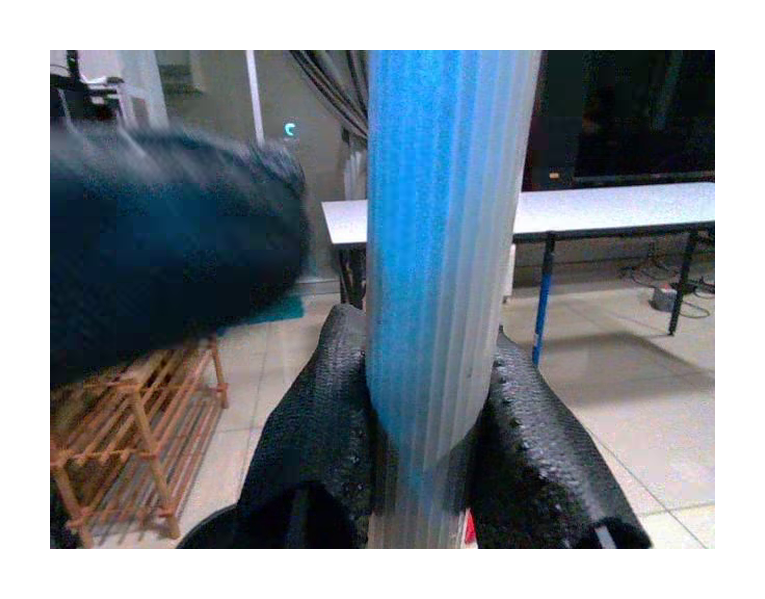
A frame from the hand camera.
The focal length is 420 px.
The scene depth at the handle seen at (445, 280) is 0.056 meters.
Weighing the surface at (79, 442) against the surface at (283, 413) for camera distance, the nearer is the surface at (283, 413).
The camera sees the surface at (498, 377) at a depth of 0.070 meters.
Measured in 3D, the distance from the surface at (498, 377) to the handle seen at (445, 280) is 0.024 meters.
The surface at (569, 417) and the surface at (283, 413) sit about 0.045 meters from each other.
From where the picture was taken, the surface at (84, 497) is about 1.007 meters away.
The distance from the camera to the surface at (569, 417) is 0.067 meters.
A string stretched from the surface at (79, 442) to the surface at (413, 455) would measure 1.186 meters.
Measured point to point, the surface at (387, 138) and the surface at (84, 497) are 1.290 meters apart.
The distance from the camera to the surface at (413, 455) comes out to 0.064 meters.
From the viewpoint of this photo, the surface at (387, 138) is 0.055 meters away.
